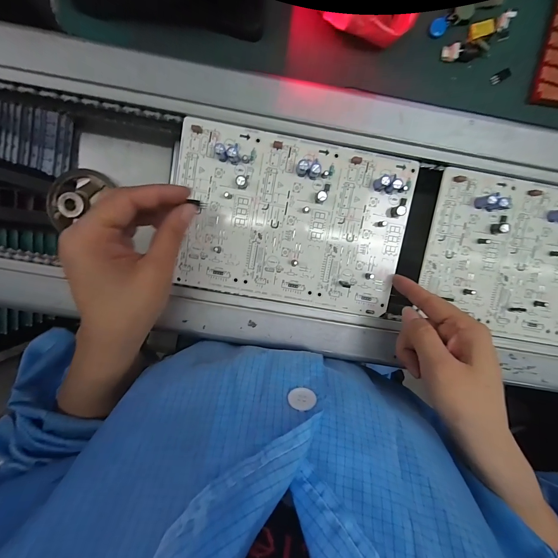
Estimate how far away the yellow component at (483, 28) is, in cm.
24.6
